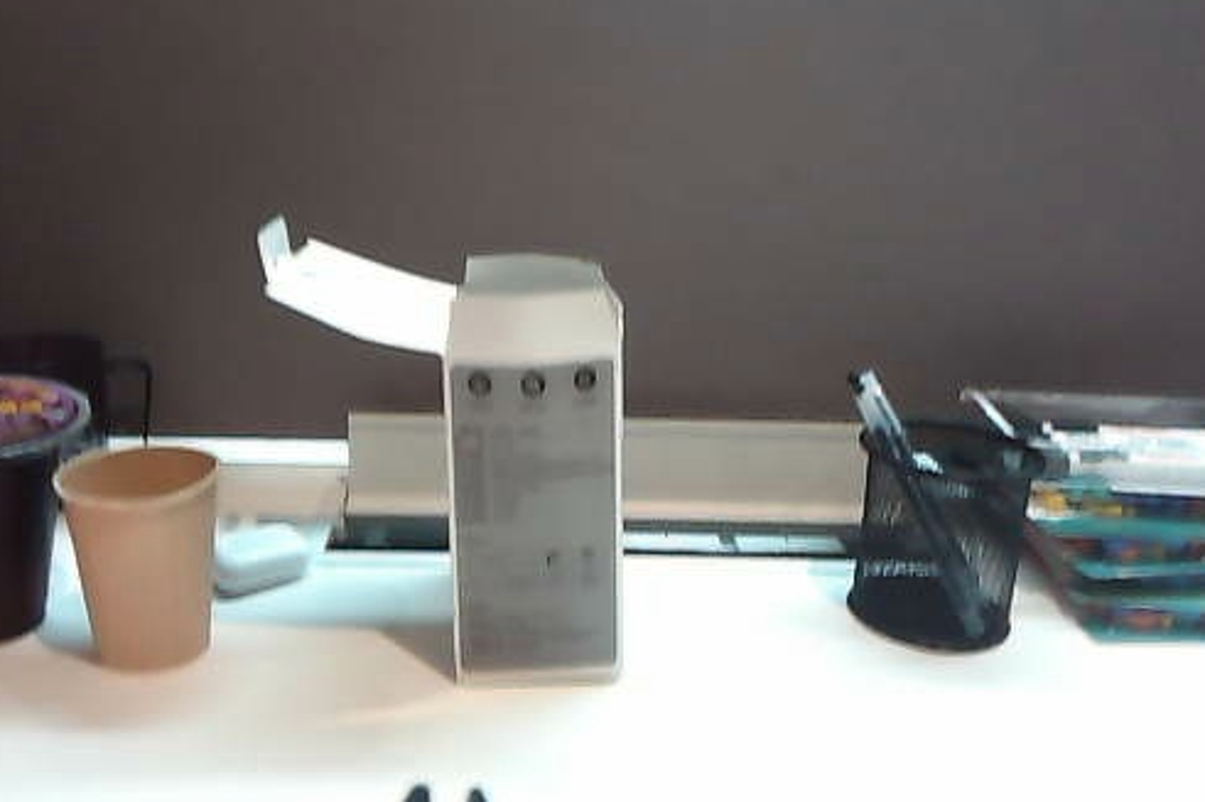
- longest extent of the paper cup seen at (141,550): 0.106 metres
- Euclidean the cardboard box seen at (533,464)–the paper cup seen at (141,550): 0.184 metres
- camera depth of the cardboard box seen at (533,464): 0.495 metres
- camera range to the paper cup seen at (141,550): 0.509 metres
